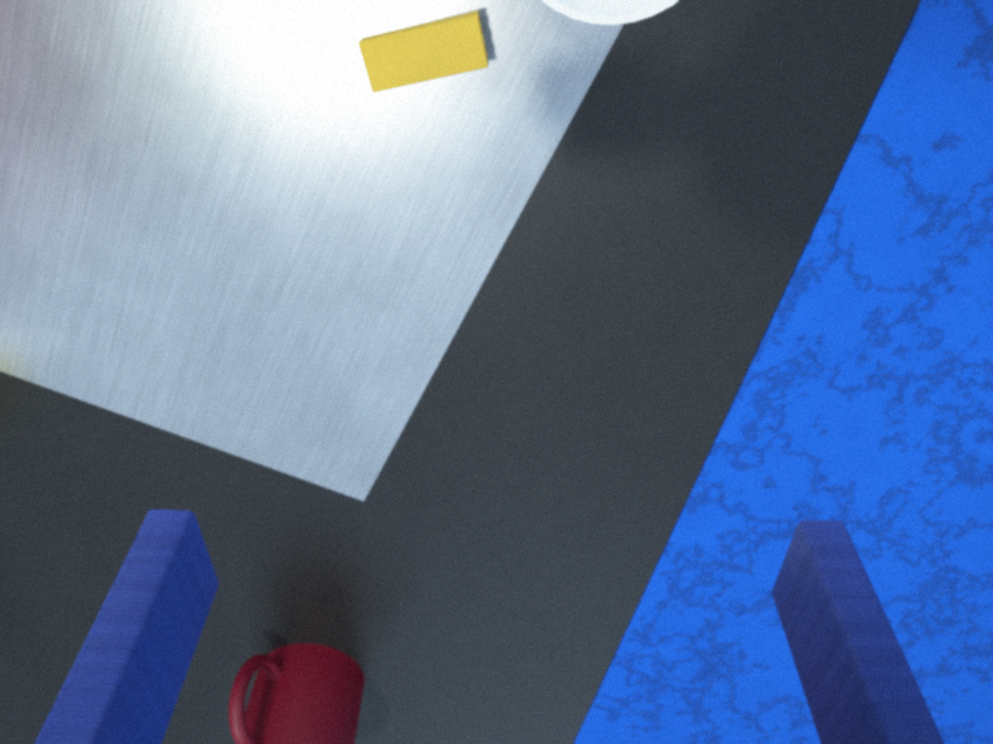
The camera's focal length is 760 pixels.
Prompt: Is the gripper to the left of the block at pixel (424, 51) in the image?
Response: nope

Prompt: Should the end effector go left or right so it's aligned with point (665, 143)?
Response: right

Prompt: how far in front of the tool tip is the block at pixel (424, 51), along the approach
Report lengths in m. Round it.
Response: 0.26 metres

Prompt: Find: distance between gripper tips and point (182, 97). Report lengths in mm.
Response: 313 millimetres

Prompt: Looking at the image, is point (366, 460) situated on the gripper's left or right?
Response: left

